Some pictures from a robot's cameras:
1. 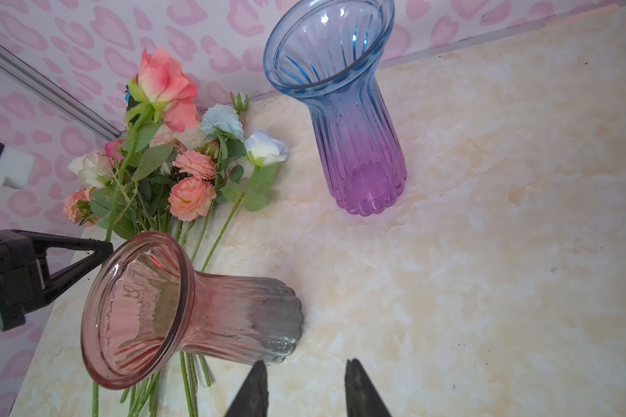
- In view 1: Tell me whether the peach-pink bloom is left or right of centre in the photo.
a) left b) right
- a
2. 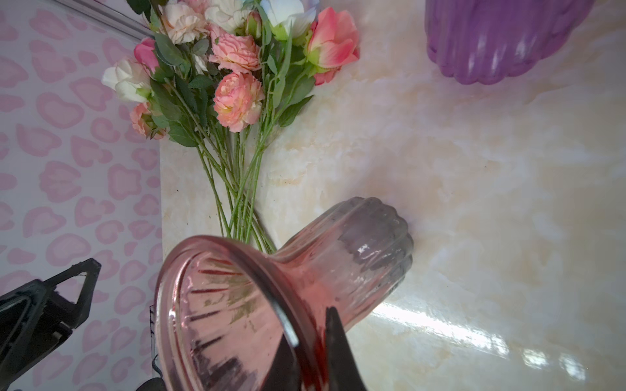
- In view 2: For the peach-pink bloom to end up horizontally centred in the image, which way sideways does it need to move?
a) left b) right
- b
